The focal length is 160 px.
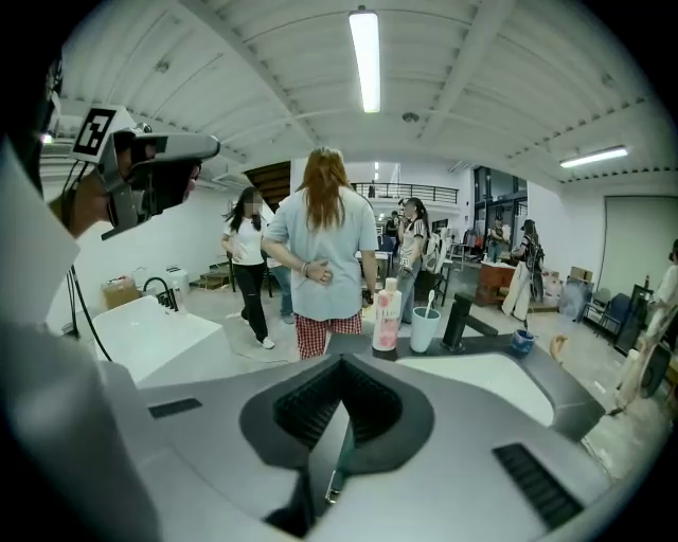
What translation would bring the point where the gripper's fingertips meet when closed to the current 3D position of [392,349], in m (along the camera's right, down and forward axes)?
(0.164, 0.185, 0.346)

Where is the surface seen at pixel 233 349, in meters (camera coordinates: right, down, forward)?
(-1.146, 0.819, 1.414)

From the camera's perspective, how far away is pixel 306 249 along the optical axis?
74.3 cm

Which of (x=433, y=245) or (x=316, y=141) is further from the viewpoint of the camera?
(x=316, y=141)

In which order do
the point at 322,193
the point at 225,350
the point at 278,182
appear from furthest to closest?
the point at 278,182 > the point at 225,350 > the point at 322,193

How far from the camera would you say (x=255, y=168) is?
3.106 m

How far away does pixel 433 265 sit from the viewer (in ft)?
5.454

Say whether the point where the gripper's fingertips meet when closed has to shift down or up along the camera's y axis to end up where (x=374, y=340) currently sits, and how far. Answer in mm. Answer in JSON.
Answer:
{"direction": "down", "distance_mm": 153}

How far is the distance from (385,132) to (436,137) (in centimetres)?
93.4

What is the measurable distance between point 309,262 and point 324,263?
0.074 metres

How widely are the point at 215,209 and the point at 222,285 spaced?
2.382 m

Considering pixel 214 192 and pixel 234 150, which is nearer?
pixel 234 150

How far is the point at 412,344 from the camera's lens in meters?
0.445

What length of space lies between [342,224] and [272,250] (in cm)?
36.1

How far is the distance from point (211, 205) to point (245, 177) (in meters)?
1.324

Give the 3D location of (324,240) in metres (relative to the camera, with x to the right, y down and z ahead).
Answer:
(-0.077, -0.147, 0.721)

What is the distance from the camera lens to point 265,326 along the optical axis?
157.7 cm

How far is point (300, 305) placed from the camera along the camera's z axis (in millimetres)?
793

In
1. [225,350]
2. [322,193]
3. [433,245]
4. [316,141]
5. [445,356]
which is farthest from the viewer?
[316,141]

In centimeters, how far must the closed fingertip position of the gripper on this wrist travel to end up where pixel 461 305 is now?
47.0

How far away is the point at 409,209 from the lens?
1.638 meters

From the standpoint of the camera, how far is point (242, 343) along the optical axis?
5.015ft

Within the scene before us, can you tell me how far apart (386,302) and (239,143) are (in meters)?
3.643

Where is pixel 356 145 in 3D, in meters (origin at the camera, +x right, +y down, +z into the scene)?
(0.264, -2.263, 2.394)

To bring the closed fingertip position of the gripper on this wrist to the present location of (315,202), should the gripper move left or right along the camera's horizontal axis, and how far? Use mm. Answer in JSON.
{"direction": "left", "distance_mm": 114}

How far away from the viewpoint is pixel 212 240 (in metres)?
3.745
